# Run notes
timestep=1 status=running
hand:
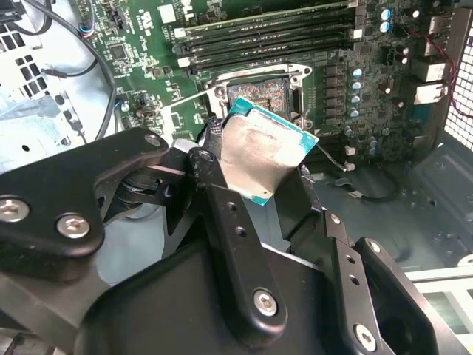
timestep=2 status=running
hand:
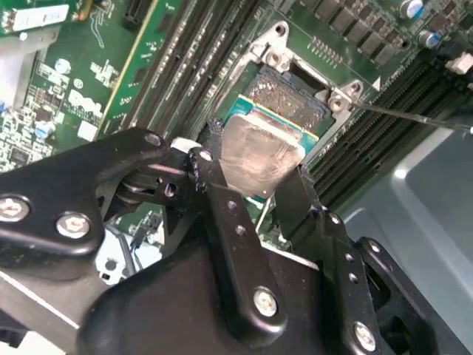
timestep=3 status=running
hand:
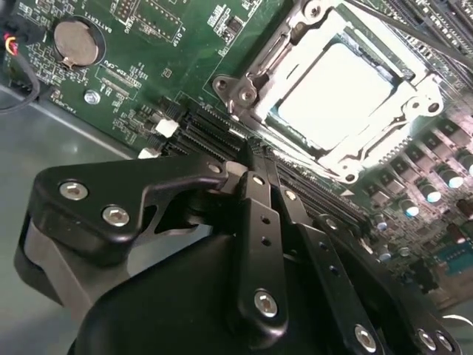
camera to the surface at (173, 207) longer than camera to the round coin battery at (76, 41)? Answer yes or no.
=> No
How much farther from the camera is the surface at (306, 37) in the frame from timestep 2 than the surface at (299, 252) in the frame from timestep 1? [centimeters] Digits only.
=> 4.2
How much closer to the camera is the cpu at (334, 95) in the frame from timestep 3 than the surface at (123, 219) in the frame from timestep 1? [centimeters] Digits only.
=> 19.1
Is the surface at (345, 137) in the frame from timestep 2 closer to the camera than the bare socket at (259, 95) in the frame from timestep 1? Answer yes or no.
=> Yes
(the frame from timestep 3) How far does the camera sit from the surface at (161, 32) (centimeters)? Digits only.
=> 13.5
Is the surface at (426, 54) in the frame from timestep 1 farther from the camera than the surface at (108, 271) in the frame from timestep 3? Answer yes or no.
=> Yes
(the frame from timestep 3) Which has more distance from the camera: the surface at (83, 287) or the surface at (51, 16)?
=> surface at (51, 16)
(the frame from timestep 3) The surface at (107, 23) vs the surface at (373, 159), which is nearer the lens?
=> surface at (107, 23)
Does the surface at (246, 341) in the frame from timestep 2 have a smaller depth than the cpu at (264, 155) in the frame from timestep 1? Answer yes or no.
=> Yes
